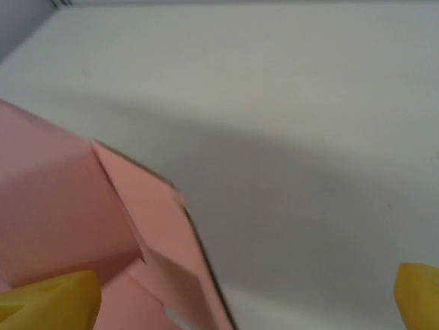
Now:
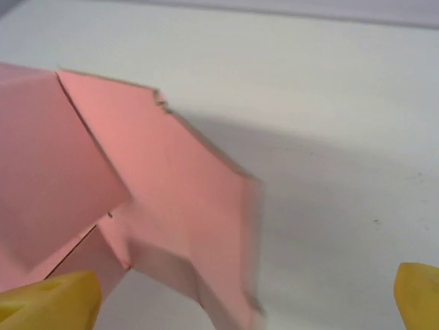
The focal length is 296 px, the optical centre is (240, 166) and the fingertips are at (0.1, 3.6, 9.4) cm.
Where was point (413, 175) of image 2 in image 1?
[431, 157]
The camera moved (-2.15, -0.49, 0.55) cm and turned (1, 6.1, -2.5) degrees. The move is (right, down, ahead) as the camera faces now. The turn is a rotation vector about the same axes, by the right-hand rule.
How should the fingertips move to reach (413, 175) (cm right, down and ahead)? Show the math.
Match in image 1: (431, 157)
Lens distortion: small
With the camera's turn undone = (431, 157) rotated by (-1, -6.1, 2.5) degrees = (389, 170)
Parallax in x = 389 - 413 = -24 px
Pixels from centre = 389 - 240 = 149 px
Depth = (focal length × move right - pixels from centre × move ahead) / parallax = (296 × (-2.15) - 149 × 0.55) / (-24) = (-636.4 - 81.95) / (-24) = -718.35 / (-24) = 29.9 cm
Right of the camera ≈ 17.7 cm
Down from the camera ≈ 1.0 cm
From the fingertips = (right, down, depth) - fingertips = (17.7, 1.0, 29.9) - (0.1, 3.6, 9.4) = (17.6, -2.6, 20.5) cm
Between the fingers? no
